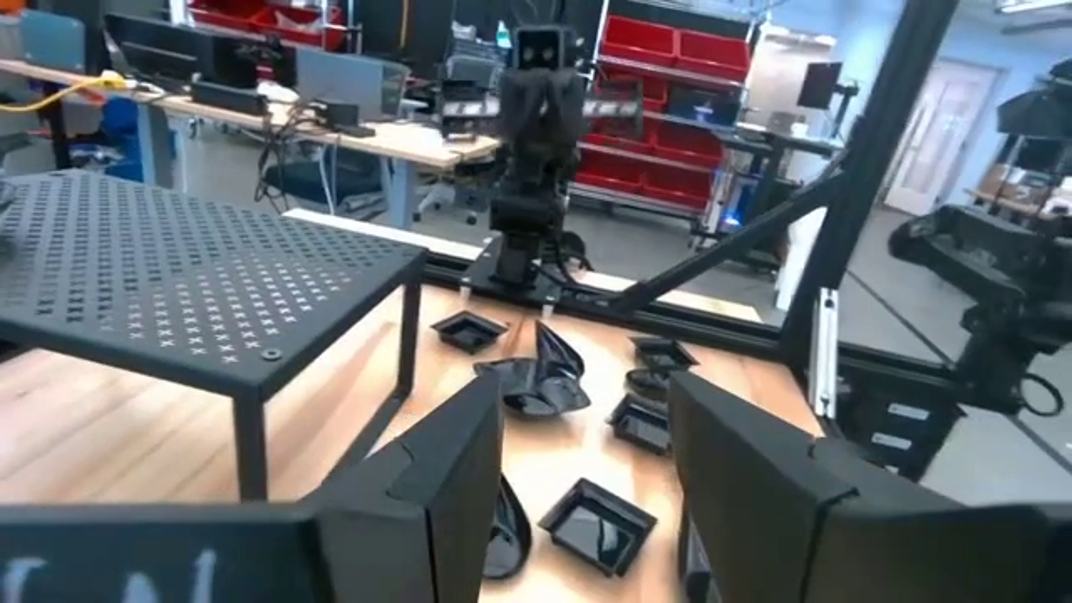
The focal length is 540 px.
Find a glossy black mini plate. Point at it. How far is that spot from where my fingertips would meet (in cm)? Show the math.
Where the fingertips would meet: at (590, 401), depth ≈ 11.0 cm
Glossy black mini plate: at (597, 525), depth ≈ 37.0 cm
Forward = object depth - fingertip depth = 37.0 - 11.0 = 26.0 cm
Right of the fingertips ≈ 2.9 cm
Down from the fingertips ≈ 13.0 cm
Straight-line distance = √(forward² + right² + down²) = √(26.0² + 2.9² + 13.0²) = 29.2 cm
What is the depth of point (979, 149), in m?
3.894
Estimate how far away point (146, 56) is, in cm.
228.4
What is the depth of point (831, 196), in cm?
61.4
